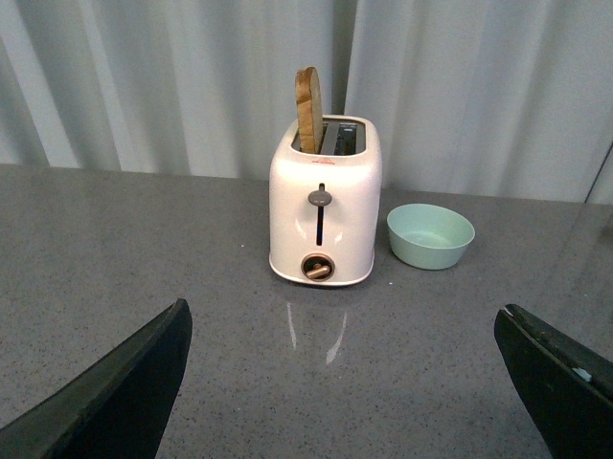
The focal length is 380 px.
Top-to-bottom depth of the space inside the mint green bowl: 1.6 inches
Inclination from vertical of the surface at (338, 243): 1°
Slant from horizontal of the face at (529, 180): 86°
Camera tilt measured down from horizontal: 30°
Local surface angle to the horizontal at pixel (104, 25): 87°
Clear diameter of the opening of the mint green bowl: 4.6 inches
